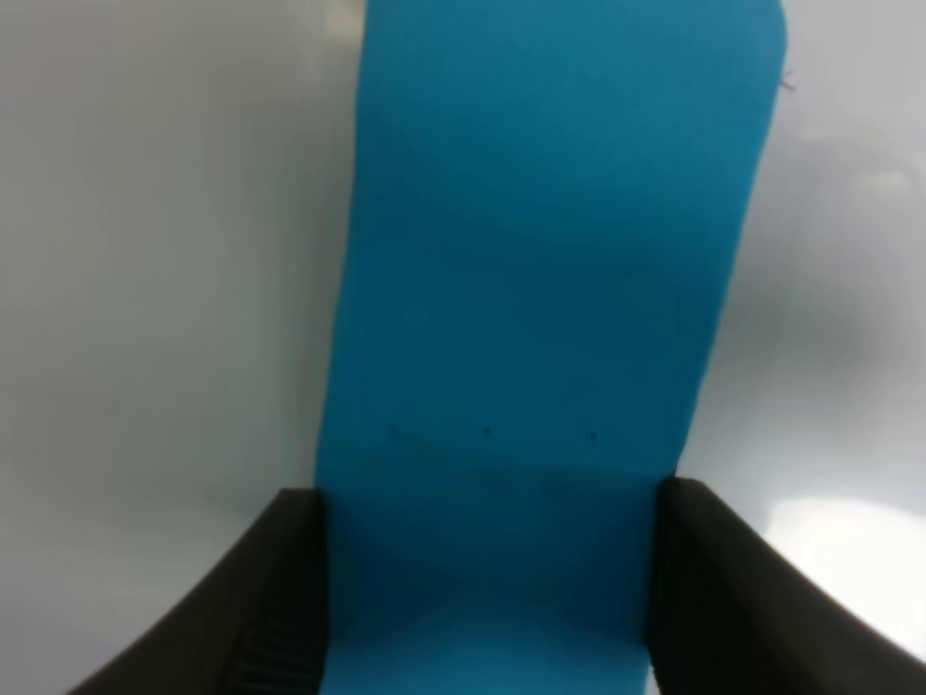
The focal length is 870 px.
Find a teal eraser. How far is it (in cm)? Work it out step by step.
Location: (550, 261)
Endpoints: (336, 323), (705, 364)
Apparent span = sqrt((705 - 336)^2 + (364 - 323)^2) = 371 px
Actual span: about 4.9 cm
Depth = focal length * actual span / apparent span = 870 * 4.9 / 371 = 11.5 cm
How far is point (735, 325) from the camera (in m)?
0.118
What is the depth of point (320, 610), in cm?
11.1
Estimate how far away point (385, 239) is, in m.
0.109
